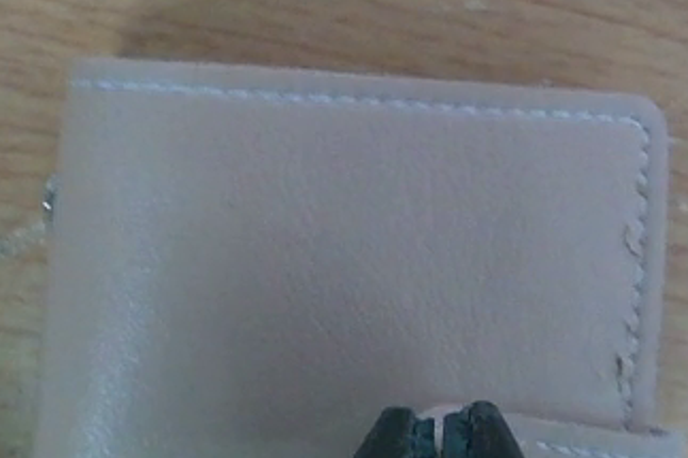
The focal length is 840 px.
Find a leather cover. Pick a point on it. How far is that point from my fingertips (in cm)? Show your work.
Where the fingertips would meet: pixel (446, 440), depth: about 9.6 cm
Leather cover: pixel (295, 254), depth: about 9.6 cm
Ahead = object depth - fingertip depth = 9.6 - 9.6 = 0.0 cm
Right of the fingertips: about -1.7 cm
Down from the fingertips: about -2.1 cm
Total distance = sqrt(ahead^2 + right^2 + down^2) = sqrt(0.0^2 + (-1.7)^2 + (-2.1)^2) = 2.7 cm
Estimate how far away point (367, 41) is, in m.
0.12
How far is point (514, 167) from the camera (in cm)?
9.9
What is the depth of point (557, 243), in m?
0.10
